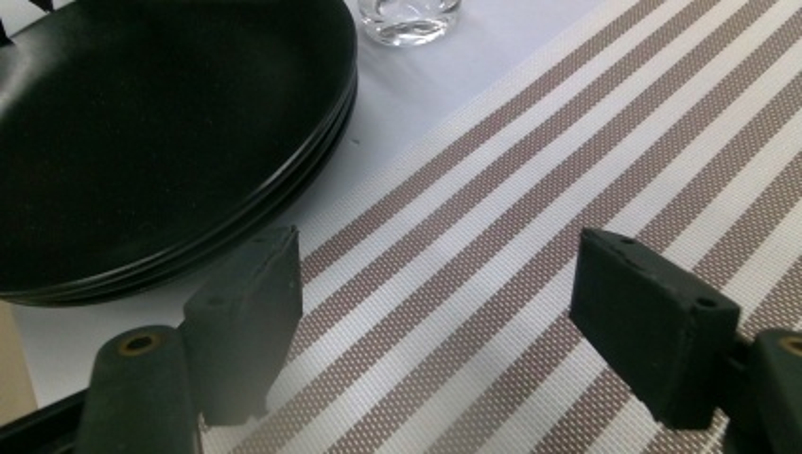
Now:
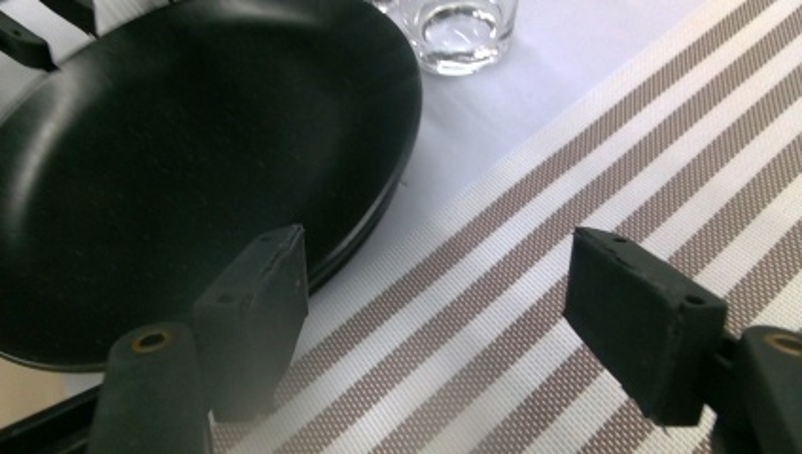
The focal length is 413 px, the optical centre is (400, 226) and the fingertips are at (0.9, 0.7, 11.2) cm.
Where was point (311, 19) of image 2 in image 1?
out of view
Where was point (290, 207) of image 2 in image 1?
[236, 155]
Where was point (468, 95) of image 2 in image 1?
[418, 63]
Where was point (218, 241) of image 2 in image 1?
[166, 188]
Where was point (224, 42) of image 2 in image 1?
[178, 18]
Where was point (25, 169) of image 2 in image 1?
out of view
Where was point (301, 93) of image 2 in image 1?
[253, 61]
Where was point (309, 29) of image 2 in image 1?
[262, 3]
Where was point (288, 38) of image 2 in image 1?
[240, 14]
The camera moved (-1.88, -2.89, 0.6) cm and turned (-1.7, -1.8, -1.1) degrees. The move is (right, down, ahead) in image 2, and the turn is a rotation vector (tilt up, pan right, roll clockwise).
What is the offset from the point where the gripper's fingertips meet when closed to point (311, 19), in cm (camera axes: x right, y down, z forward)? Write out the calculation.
Match in image 1: out of view, so can't triangulate
Depth by eye ≈ 23.1 cm
Right of the camera = (x − centre x) × depth / focal length = (311 − 400) × 23.1 / 413 = -5.0 cm
Down from the camera = (y − centre y) × depth / focal length = (19 − 226) × 23.1 / 413 = -11.6 cm
Offset = (right, down, depth) − fingertips = (-5.0, -11.6, 23.1) − (0.9, 0.7, 11.2) = (-5.9, -12.3, 11.9) cm
Would closing now pinch that exact spot? no
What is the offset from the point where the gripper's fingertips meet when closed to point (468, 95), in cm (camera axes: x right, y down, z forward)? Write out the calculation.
Match in image 1: (418, 63)
Lens distortion: small
Without the rotation = (418, 63) rotated by (1.7, 1.8, 1.1) degrees = (435, 49)
Shift in y = 49 − 95 = -46 px
Pixels from centre = 49 − 226 = -177 px
Depth = (focal length × move down − pixels from centre × move ahead) / shift = (413 × (-2.89) − (-177) × 0.6) / (-46) = (-1193.57 − (-106.2)) / (-46) = -1087.37 / (-46) = 23.6 cm
Right of the camera = (x − centre x) × depth / focal length = (468 − 400) × 23.6 / 413 = 3.9 cm
Down from the camera = (y − centre y) × depth / focal length = (95 − 226) × 23.6 / 413 = -7.5 cm
Offset = (right, down, depth) − fingertips = (3.9, -7.5, 23.6) − (0.9, 0.7, 11.2) = (3.0, -8.2, 12.4) cm
Would closing now pinch that exact spot? no
